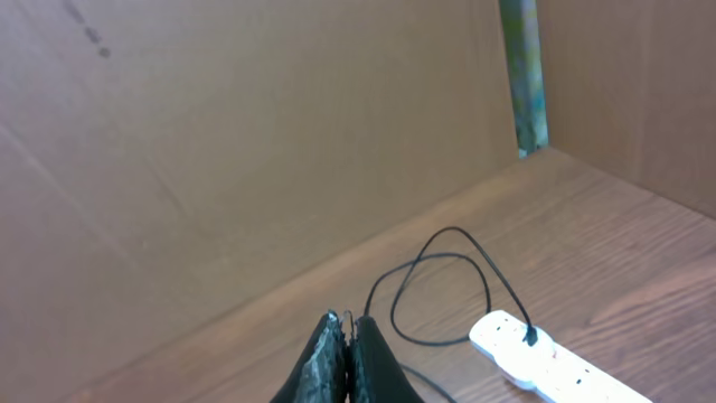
Q: Say which is more distant from the camera: the spot at pixel (114, 305) or the spot at pixel (139, 132).
A: The spot at pixel (114, 305)
Q: Order the spot at pixel (555, 105) and the spot at pixel (154, 73) by distance to the camera: which is closest?
A: The spot at pixel (154, 73)
Q: Report the depth value at the spot at pixel (214, 275).
A: Around 0.73 m
